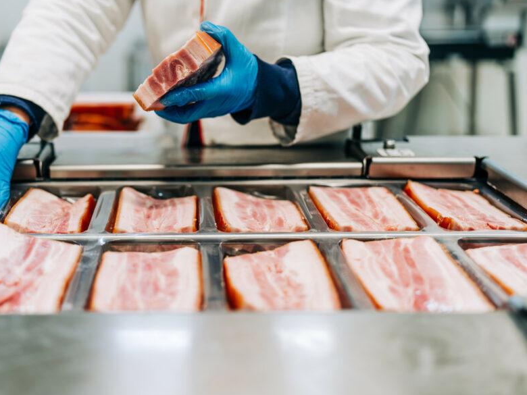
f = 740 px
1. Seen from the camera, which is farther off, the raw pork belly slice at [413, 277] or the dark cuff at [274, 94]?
dark cuff
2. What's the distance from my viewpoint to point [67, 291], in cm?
74
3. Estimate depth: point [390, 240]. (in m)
0.82
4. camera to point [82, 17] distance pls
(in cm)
113
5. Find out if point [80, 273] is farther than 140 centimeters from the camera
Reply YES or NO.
NO
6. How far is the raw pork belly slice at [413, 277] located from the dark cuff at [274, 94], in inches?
13
